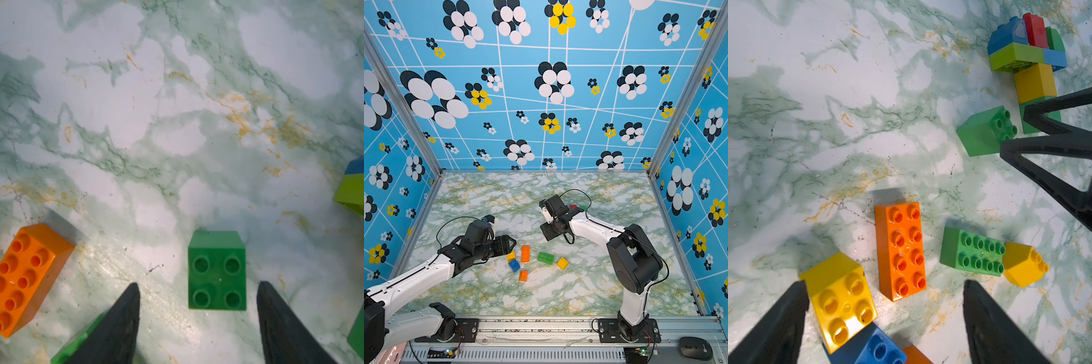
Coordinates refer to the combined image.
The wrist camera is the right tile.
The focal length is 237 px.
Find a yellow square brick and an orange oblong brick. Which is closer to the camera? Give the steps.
Yellow square brick: pixel (843, 302), depth ≈ 13.3 cm
Orange oblong brick: pixel (900, 250), depth ≈ 17.9 cm
Comparison: 13.3 < 17.9
Closer: yellow square brick
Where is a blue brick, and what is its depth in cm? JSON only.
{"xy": [872, 361], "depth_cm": 13.9}
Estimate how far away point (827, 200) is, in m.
0.174
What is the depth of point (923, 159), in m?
0.223
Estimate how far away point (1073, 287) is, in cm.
33.2
